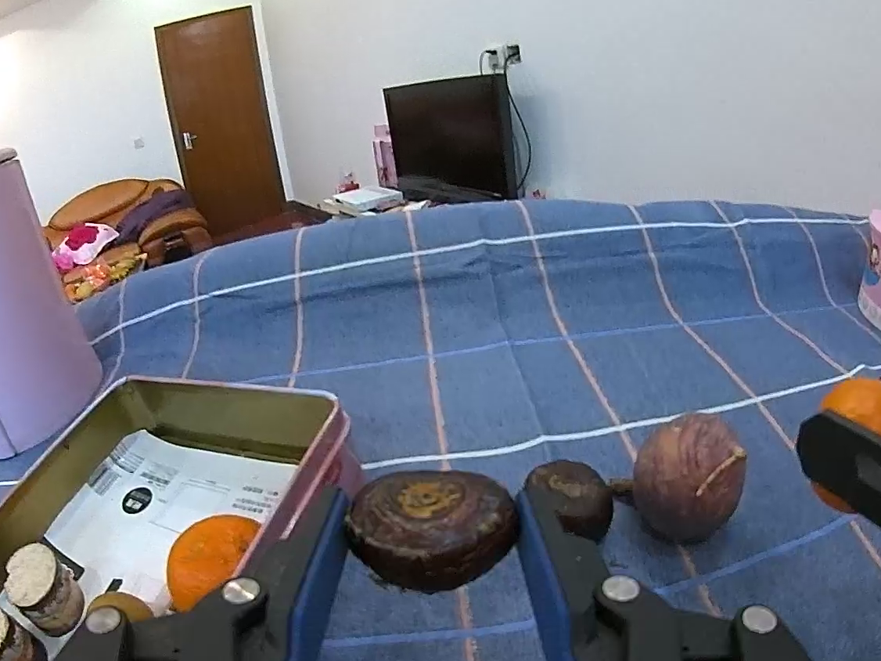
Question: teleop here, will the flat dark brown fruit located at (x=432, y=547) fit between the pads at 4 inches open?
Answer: Yes

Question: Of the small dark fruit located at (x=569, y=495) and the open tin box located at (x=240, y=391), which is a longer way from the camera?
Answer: The open tin box is more distant.

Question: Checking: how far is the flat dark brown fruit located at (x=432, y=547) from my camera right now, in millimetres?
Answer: It's about 99 millimetres away.

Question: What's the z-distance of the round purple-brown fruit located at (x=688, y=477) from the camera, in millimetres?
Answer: It's roughly 146 millimetres from the lens.

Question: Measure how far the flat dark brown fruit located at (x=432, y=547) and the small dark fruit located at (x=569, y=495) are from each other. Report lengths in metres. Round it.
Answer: Around 0.09 metres, point to point.

